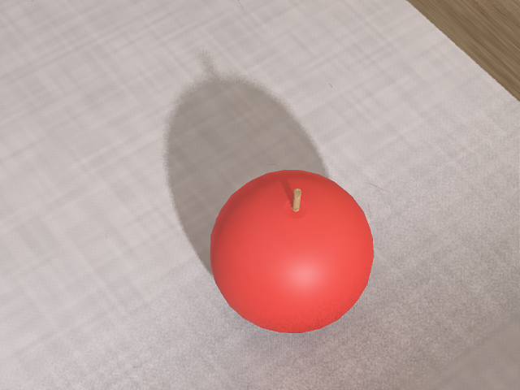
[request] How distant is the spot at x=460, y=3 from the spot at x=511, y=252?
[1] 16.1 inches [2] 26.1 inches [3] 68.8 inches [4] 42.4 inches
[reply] [1] 16.1 inches
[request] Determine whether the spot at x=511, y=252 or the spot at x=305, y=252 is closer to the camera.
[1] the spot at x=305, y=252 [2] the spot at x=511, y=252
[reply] [1] the spot at x=305, y=252
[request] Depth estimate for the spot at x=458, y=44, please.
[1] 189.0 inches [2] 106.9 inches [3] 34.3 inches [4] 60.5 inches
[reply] [3] 34.3 inches
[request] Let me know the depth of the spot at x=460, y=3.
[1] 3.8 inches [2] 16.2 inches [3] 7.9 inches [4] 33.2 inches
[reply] [4] 33.2 inches
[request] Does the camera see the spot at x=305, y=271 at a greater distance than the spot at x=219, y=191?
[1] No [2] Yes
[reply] [1] No
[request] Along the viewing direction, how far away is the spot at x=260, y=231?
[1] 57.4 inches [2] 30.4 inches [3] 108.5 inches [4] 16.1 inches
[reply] [4] 16.1 inches
